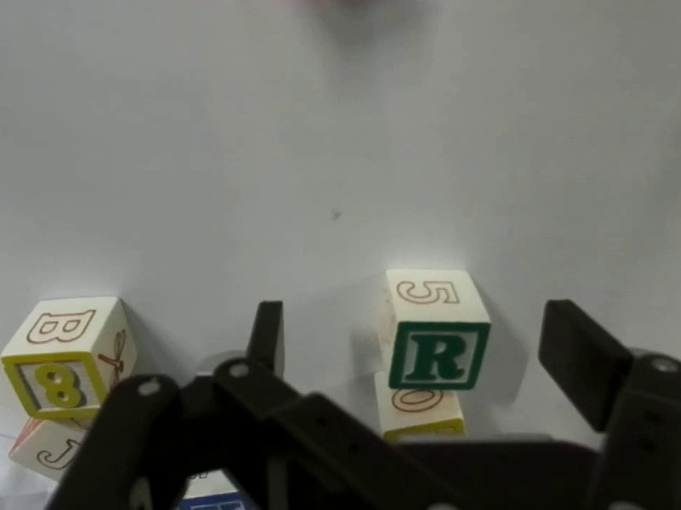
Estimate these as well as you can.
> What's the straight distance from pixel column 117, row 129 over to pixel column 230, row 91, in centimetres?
approx. 3.7 centimetres
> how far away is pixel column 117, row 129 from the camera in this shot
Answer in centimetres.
approx. 15.5 centimetres
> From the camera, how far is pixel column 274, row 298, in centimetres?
approx. 19.0 centimetres
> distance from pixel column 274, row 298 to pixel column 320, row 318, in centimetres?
approx. 1.9 centimetres
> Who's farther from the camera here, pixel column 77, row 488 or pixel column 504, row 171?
pixel column 504, row 171
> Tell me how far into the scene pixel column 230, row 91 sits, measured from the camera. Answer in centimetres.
approx. 15.1 centimetres
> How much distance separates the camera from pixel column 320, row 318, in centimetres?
approx. 19.6 centimetres
